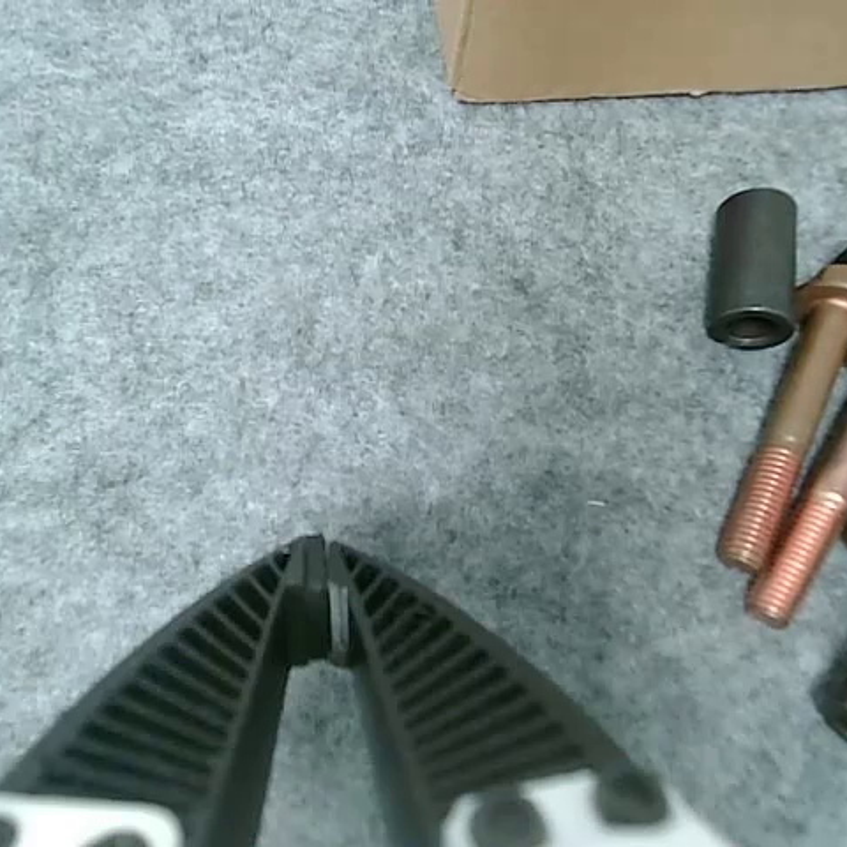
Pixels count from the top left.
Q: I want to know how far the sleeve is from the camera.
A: 0.181 m
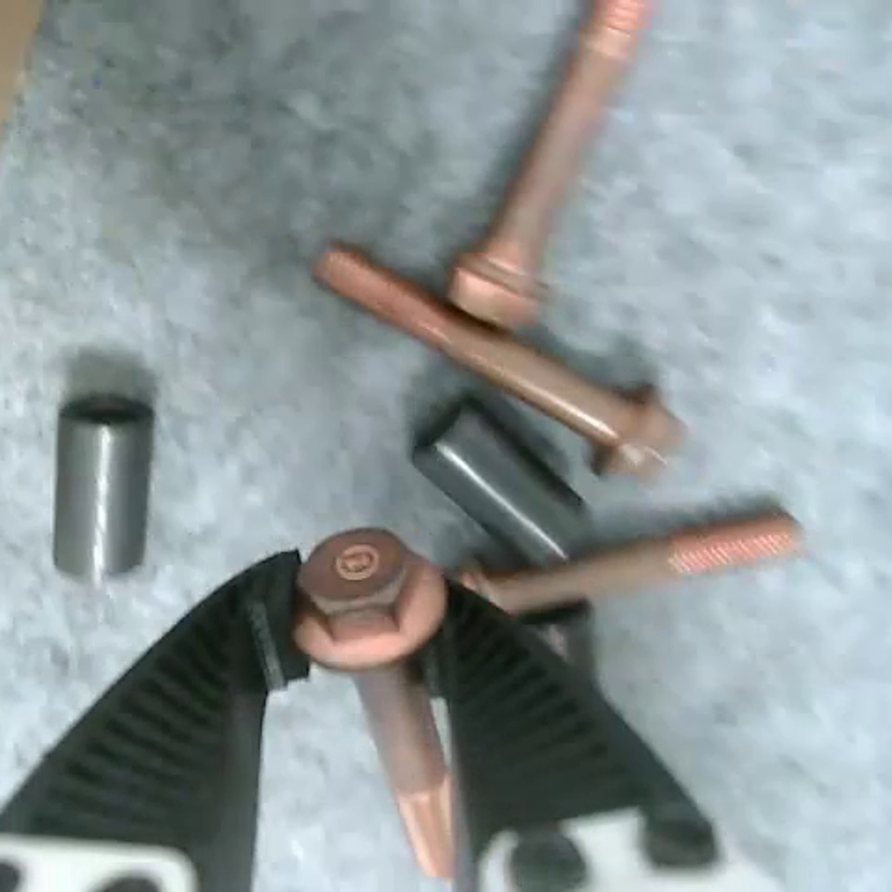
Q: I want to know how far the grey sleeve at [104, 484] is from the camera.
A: 0.158 m
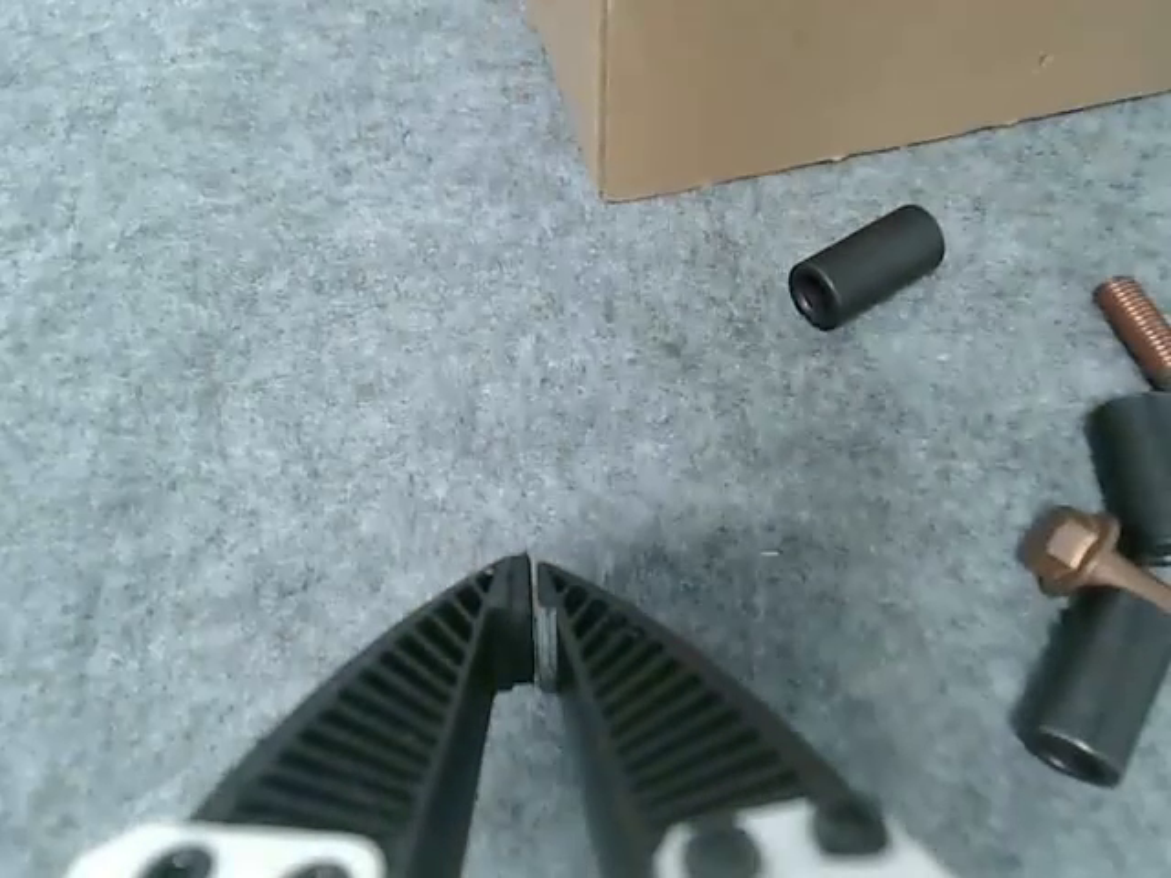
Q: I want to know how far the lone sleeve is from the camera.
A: 0.196 m
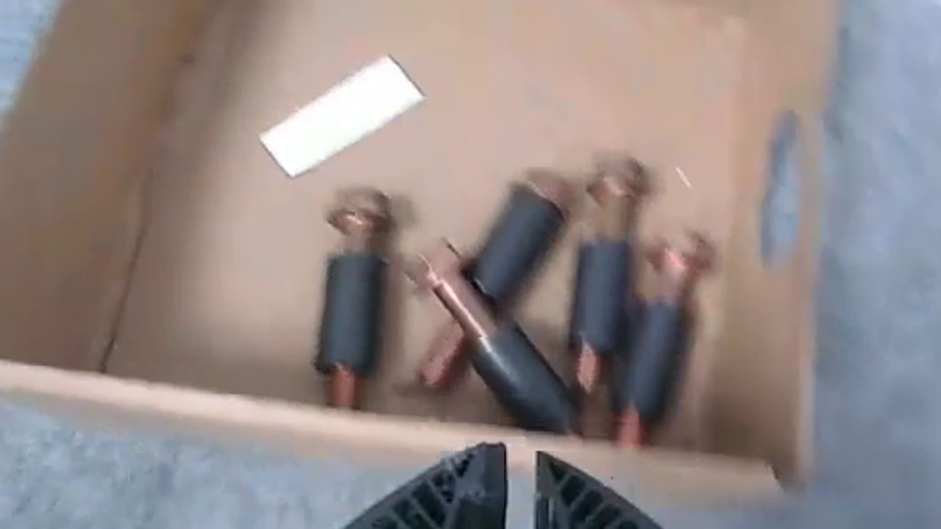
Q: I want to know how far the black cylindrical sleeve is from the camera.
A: 0.240 m
